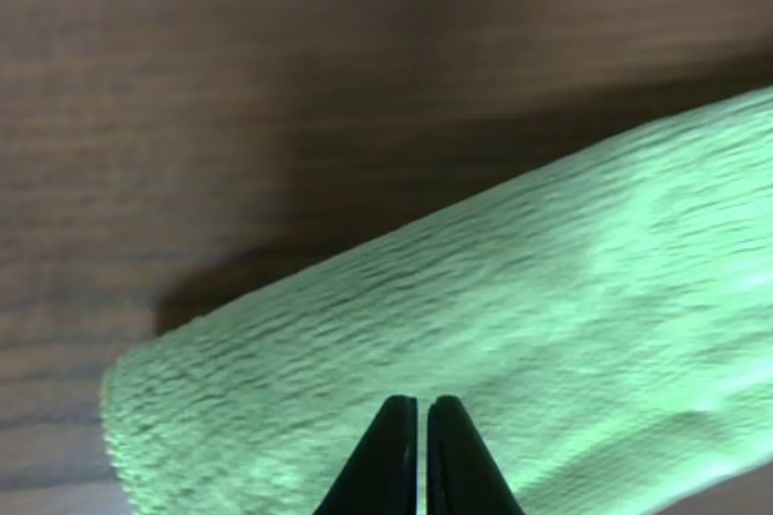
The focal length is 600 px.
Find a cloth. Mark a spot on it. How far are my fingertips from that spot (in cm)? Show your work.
Where the fingertips would meet: at (413, 424), depth ≈ 9.5 cm
Cloth: at (673, 302), depth ≈ 17.4 cm
Forward = object depth - fingertip depth = 17.4 - 9.5 = 7.9 cm
Right of the fingertips ≈ 7.5 cm
Down from the fingertips ≈ -0.8 cm
Straight-line distance = √(forward² + right² + down²) = √(7.9² + 7.5² + (-0.8)²) = 10.9 cm
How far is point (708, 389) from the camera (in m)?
0.178
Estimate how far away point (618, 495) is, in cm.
16.9
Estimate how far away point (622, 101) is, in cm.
19.2
